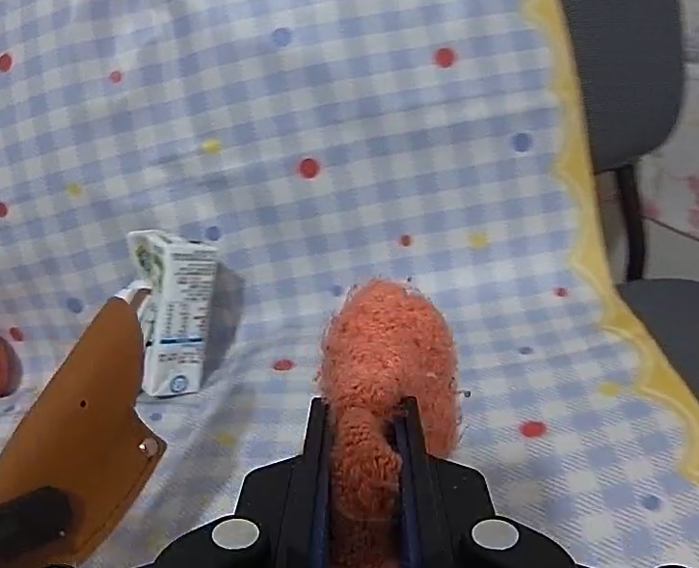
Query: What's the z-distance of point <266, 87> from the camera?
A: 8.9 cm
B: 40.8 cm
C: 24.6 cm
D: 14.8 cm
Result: B
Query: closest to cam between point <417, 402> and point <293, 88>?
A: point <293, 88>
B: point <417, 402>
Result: B
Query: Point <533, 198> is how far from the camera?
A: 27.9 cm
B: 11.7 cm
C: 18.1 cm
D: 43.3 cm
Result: D
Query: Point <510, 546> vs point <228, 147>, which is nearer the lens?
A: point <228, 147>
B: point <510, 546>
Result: B
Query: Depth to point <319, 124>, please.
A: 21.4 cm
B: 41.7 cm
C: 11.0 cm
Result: B
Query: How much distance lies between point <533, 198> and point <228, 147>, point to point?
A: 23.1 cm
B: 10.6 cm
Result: A
